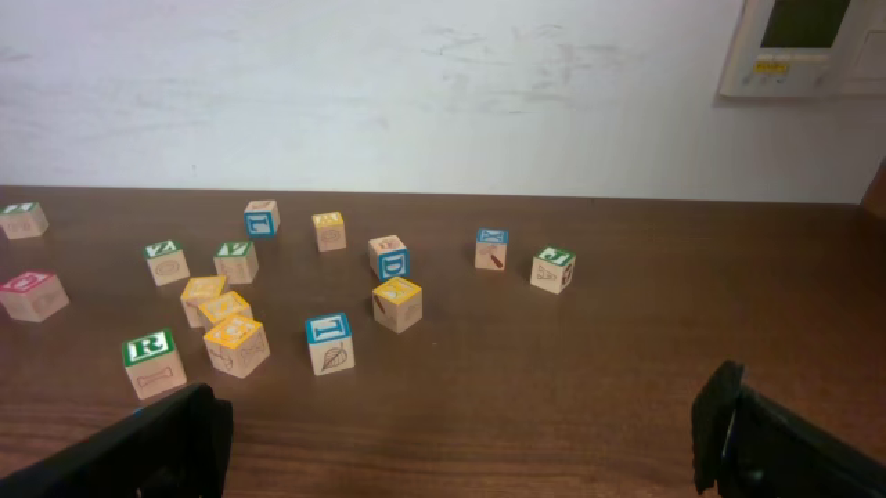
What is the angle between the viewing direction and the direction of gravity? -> 60°.
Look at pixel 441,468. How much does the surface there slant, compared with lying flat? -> 0°.
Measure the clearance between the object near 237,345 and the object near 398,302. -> 8.6cm.
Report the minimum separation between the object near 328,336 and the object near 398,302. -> 3.7cm.
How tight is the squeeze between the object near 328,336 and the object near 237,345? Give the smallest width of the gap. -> 3.1cm.
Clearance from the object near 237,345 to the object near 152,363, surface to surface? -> 1.7cm.
